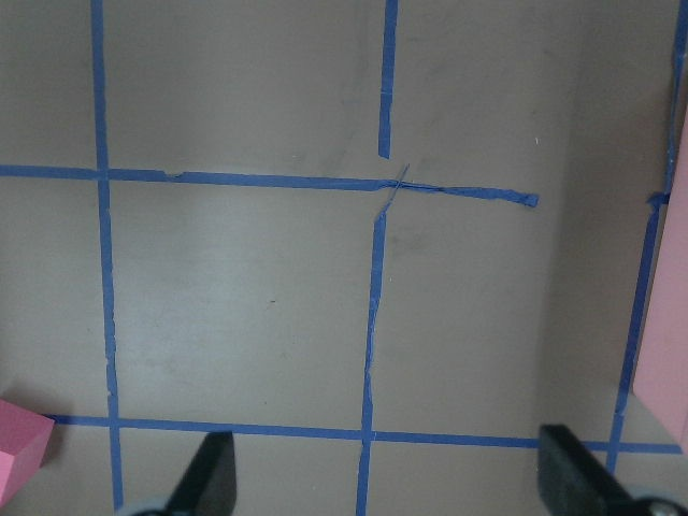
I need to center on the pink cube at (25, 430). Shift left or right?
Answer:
Left, no doubt.
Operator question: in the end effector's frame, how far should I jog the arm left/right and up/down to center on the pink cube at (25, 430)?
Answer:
The gripper should go 30.4 centimeters left and 12.6 centimeters down.
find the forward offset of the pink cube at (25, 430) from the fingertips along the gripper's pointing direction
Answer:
27.2 centimeters more.
